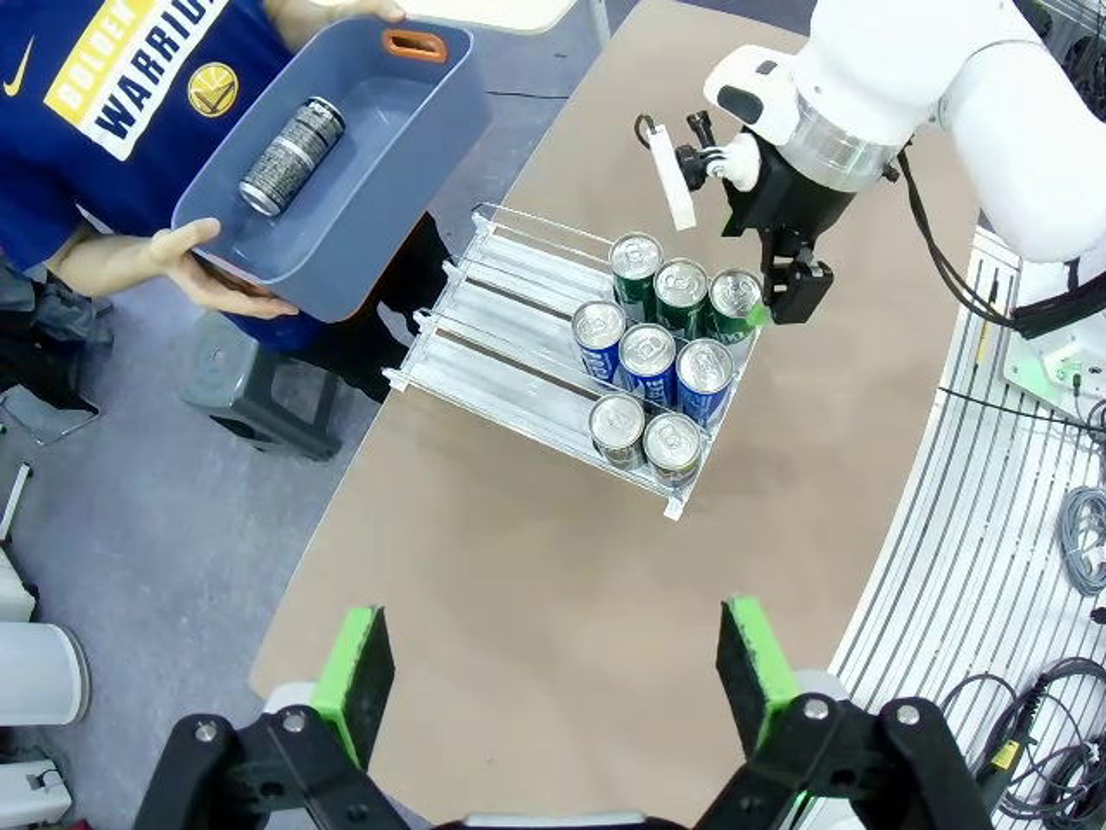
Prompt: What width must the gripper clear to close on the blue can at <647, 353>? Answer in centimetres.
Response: 4.5

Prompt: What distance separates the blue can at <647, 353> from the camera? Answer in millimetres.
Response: 552

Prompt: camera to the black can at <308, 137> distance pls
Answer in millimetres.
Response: 541

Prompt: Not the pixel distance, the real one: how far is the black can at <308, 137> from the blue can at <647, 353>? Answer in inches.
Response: 15.5

